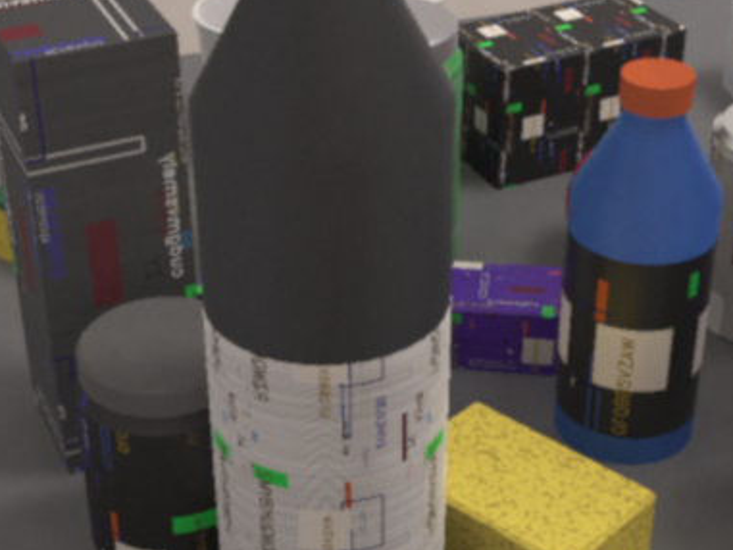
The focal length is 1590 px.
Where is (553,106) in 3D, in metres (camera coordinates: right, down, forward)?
(0.108, -0.098, 0.936)

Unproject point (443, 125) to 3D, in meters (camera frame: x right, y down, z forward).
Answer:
(0.024, -0.047, 0.509)

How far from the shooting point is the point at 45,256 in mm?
662

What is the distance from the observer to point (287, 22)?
48.7 cm

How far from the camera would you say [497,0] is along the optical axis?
51.64 inches

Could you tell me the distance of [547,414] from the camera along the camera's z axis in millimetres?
763

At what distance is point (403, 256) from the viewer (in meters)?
0.517

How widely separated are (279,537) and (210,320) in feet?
0.281

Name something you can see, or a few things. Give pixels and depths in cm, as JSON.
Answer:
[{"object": "bottle", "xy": [326, 295], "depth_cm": 51.4}]

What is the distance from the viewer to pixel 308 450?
549mm

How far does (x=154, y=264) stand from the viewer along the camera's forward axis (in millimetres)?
687

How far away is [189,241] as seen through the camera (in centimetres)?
68.9
